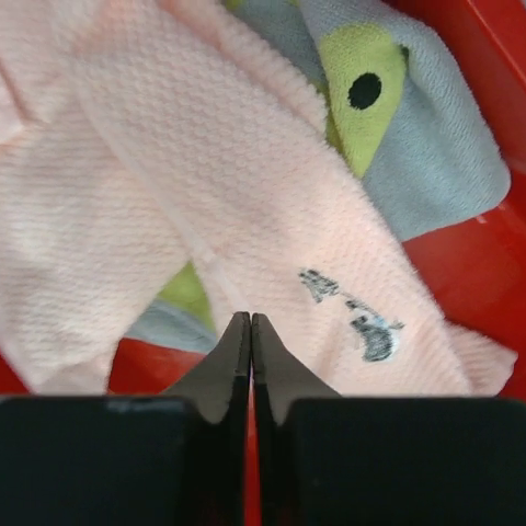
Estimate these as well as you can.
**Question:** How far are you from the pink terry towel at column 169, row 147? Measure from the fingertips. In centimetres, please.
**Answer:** The gap is 9.0cm.

